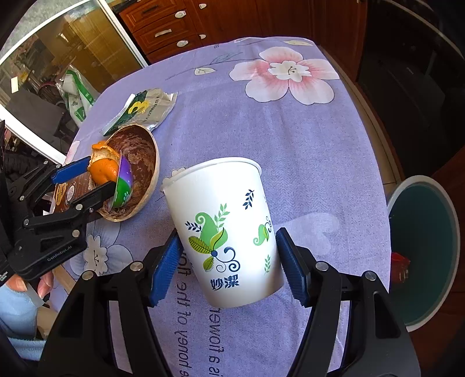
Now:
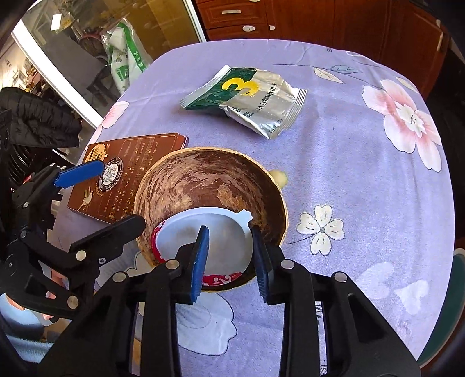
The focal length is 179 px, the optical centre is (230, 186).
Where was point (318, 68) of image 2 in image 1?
[199, 67]
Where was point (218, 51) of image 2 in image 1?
[134, 81]
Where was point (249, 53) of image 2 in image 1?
[152, 76]
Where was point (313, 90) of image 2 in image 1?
[187, 88]
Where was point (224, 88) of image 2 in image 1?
[129, 112]
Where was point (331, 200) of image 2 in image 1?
[184, 163]
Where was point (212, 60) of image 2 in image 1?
[128, 91]
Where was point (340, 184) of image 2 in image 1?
[192, 149]
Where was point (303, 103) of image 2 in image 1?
[175, 102]
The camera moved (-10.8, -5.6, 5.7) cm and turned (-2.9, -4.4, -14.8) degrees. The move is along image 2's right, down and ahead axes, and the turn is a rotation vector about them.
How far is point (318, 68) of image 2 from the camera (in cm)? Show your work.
In image 1: (199, 67)
Lens distortion: too large to triangulate
Depth: about 19.6 cm
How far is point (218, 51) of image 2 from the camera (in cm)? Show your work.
In image 1: (134, 81)
Lens distortion: too large to triangulate
Depth: about 26.7 cm
